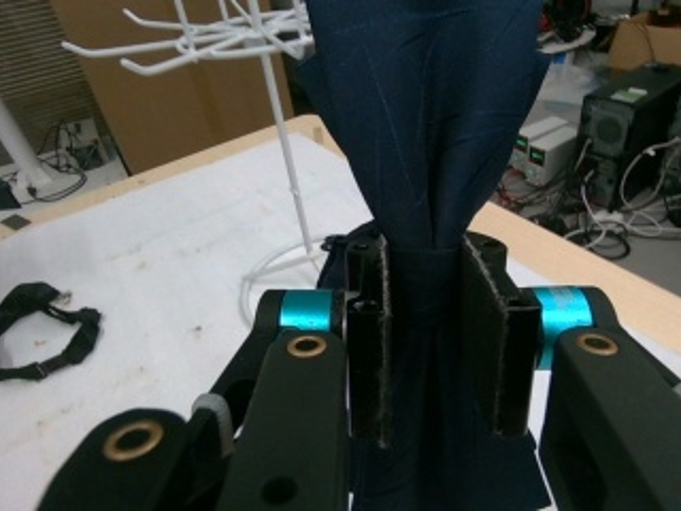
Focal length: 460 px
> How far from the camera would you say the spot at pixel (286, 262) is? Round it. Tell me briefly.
The camera is 0.4 m from the spot at pixel (286, 262).
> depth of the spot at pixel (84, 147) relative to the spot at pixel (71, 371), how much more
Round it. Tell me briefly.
My estimate is 1.8 m.
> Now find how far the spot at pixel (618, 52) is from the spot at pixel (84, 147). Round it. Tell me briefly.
I'd say 2.6 m.
